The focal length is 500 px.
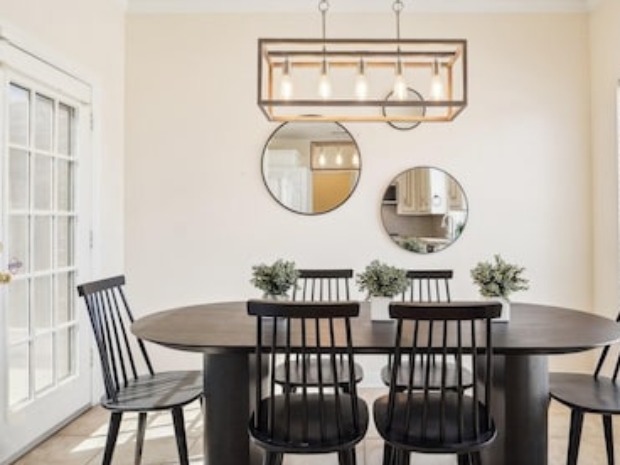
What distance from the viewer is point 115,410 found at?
214 centimetres

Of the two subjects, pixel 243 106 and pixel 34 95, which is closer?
pixel 34 95

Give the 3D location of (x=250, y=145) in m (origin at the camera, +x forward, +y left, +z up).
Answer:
(3.72, 0.43, 0.64)

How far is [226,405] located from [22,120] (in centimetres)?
187

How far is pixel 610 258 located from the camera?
3.34 m

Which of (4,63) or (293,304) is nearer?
(293,304)

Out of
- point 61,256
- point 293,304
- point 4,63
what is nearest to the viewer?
point 293,304

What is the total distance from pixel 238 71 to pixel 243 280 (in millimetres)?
1534

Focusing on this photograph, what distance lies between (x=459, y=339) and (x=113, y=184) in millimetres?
2855

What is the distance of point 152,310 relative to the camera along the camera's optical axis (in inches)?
150

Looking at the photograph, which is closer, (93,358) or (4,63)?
(4,63)

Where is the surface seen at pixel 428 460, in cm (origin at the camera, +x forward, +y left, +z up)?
(256, -62, -117)

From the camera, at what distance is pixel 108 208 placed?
3.59 meters

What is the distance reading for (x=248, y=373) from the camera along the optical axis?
6.93 feet

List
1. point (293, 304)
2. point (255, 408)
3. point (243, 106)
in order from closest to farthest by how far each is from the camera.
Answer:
point (293, 304), point (255, 408), point (243, 106)

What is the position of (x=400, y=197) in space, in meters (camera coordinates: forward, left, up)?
(3.65, -0.67, 0.26)

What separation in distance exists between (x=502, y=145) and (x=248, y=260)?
6.75 ft

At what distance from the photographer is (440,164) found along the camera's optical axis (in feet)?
11.9

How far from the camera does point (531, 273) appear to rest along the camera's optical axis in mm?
3605

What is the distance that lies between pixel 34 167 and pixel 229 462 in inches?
75.1

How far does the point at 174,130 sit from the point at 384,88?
1581 millimetres

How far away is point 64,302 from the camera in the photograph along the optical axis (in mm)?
3166

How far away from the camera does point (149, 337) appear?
2081mm
